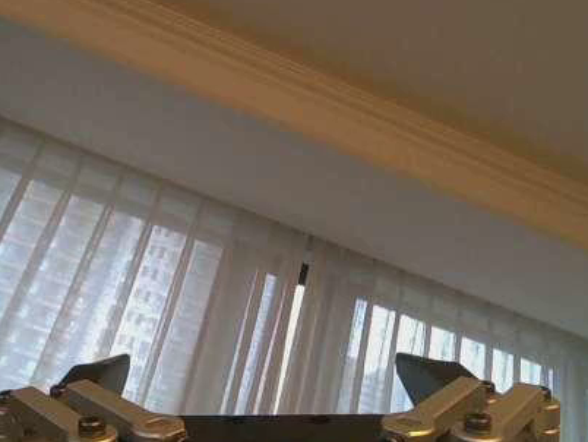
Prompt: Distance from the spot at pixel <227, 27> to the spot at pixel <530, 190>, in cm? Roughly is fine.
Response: 118 centimetres

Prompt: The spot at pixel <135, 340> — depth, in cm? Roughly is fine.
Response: 229 centimetres

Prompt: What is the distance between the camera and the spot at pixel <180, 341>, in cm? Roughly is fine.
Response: 236 centimetres

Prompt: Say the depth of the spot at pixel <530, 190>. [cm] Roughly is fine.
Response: 210 centimetres

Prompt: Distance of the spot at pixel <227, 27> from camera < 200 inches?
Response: yes

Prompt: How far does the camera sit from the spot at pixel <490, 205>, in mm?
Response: 2023 millimetres

